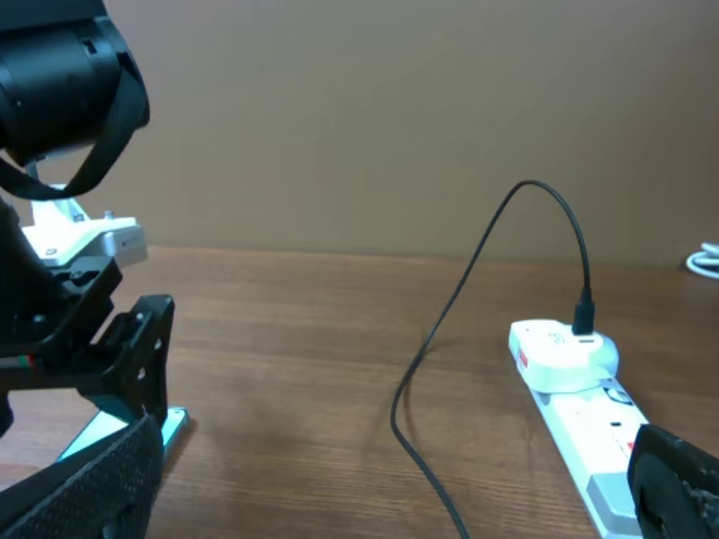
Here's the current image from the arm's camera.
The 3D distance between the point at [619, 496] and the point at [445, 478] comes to 105 millimeters.
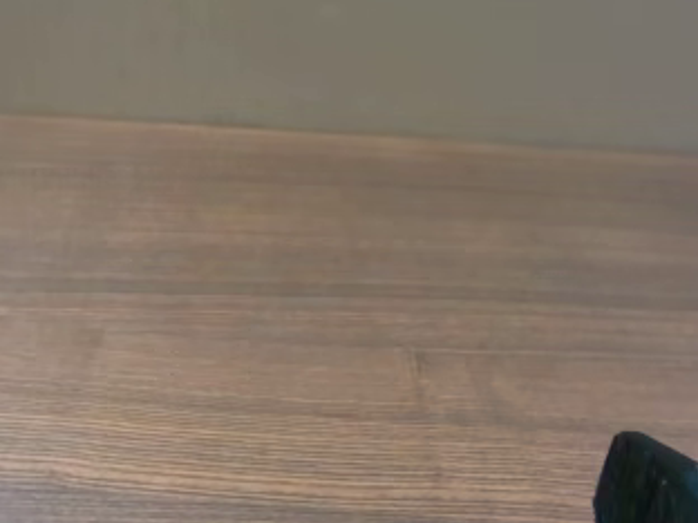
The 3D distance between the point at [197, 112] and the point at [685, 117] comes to 421 millimeters.
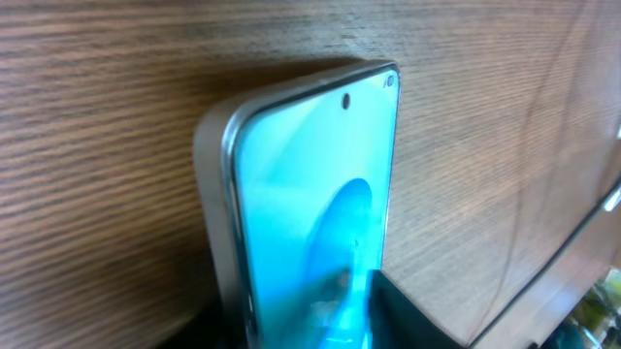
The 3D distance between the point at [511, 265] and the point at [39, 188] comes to 306 millimeters.
